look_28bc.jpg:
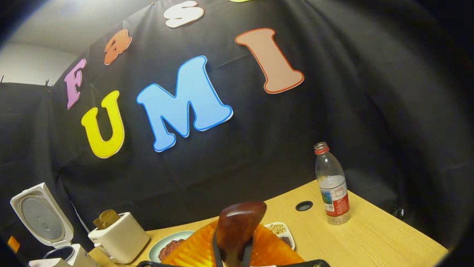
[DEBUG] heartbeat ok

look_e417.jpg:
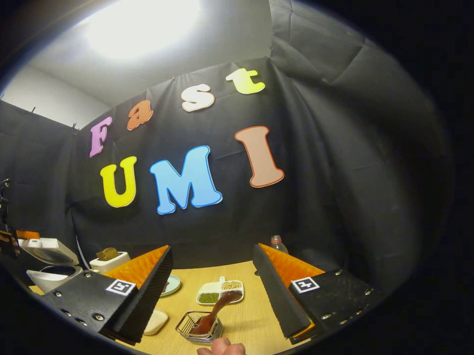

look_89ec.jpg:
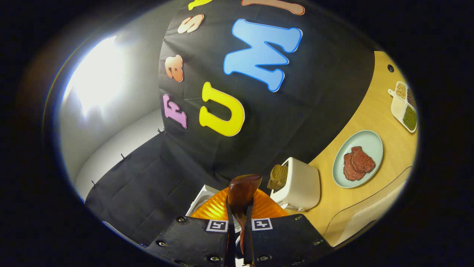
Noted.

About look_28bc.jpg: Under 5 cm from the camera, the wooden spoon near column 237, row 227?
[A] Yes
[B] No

B

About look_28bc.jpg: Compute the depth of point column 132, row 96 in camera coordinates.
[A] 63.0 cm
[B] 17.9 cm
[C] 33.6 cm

A

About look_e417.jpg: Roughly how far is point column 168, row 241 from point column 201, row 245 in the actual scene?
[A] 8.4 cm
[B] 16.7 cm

B

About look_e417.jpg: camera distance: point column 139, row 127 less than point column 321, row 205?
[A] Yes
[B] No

B

